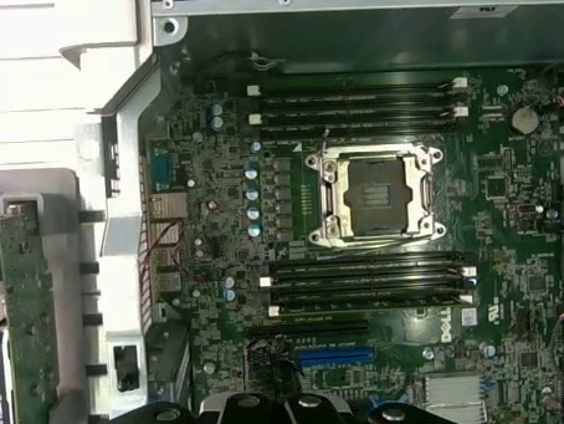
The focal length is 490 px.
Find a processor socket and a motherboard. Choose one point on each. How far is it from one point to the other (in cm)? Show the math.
Processor socket: at (377, 187), depth ≈ 35.9 cm
Motherboard: at (352, 226), depth ≈ 35.9 cm
Difference in the image plane ≈ 3.4 cm
Depth difference = 35.9 - 35.9 = 0.0 cm
Total distance = √(difference in the image plane² + depth difference²) = √(3.4² + 0.0²) = 3.4 cm
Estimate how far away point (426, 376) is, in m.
0.365
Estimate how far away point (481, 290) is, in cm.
36.8
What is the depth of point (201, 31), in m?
0.224
